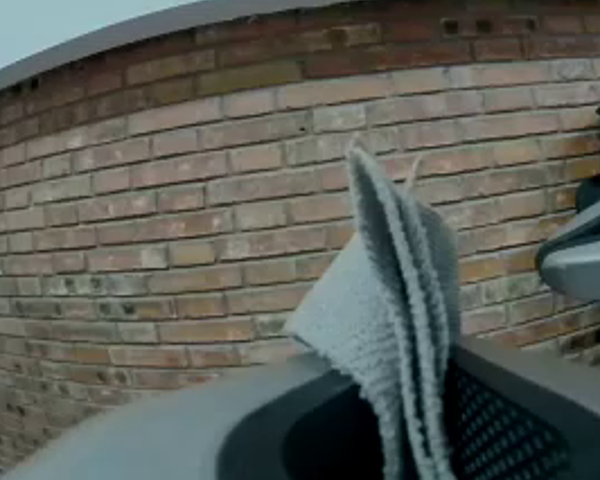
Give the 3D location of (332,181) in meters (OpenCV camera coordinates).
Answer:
(0.064, -0.119, 0.687)

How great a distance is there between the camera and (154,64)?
731mm

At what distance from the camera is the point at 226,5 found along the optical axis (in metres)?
0.568

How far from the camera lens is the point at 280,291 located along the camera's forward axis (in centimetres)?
75.1

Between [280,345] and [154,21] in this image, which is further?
[280,345]

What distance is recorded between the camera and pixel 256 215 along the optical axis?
2.407 ft

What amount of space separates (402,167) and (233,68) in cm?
42.4

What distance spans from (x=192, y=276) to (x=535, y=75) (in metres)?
0.884

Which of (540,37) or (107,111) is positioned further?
(107,111)

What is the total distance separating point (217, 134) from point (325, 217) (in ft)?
0.962

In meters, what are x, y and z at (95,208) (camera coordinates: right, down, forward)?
(-0.499, -0.061, 0.822)

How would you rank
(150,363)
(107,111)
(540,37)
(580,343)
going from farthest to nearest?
(150,363) → (107,111) → (580,343) → (540,37)

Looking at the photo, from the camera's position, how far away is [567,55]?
52.3 centimetres

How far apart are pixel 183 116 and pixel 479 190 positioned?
26.04 inches

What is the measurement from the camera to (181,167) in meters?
0.754

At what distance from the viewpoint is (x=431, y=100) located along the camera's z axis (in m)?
0.614

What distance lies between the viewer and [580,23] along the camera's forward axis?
1.631ft
